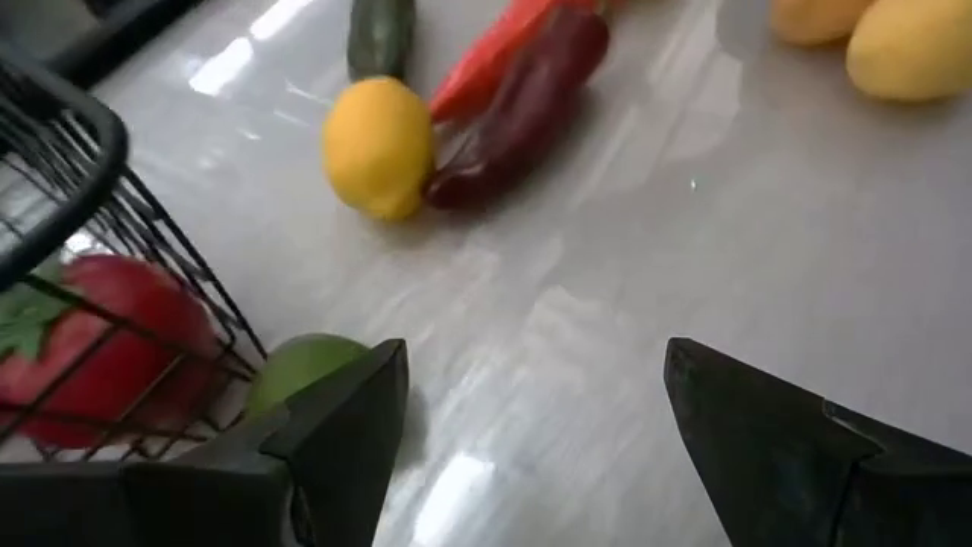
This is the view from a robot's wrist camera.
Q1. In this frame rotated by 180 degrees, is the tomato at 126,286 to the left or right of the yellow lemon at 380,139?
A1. right

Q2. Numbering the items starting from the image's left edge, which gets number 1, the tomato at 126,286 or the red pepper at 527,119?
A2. the tomato

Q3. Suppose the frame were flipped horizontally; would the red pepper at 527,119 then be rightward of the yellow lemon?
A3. no

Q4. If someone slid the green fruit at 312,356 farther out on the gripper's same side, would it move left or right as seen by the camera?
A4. left

